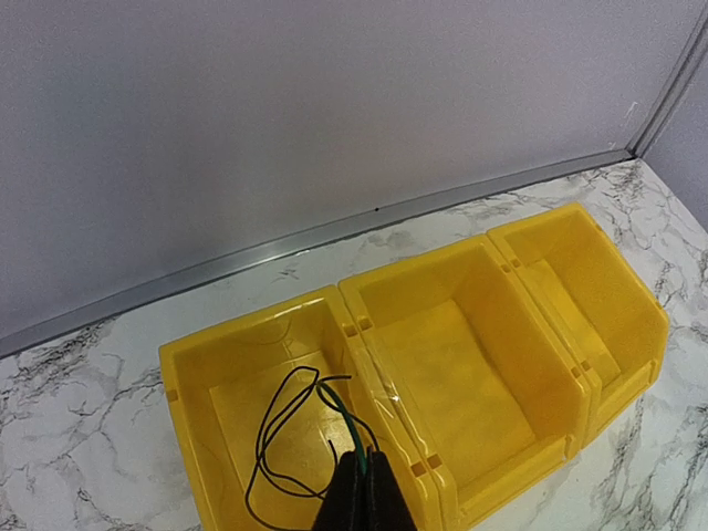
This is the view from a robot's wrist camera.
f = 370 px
[request] The spot at (443, 451): less than 10 cm from camera? Yes or no?
[reply] no
[request] The spot at (478, 271): less than 15 cm from camera? Yes or no?
[reply] no
[request] The spot at (272, 278): less than 19 cm from camera? Yes or no?
[reply] no
[request] The spot at (104, 151): less than 37 cm from camera? Yes or no?
[reply] yes
[request] The spot at (337, 269): less than 10 cm from camera? Yes or no?
[reply] no
[request] The spot at (48, 322): less than 50 cm from camera? Yes or no?
[reply] yes
[request] What distance is there between the spot at (478, 271) and the spot at (104, 151) (cm)?
[reply] It's about 28.4 cm.
[request] What distance is the spot at (326, 308) from the camera at (cm)?
[reply] I'd say 23.1 cm.
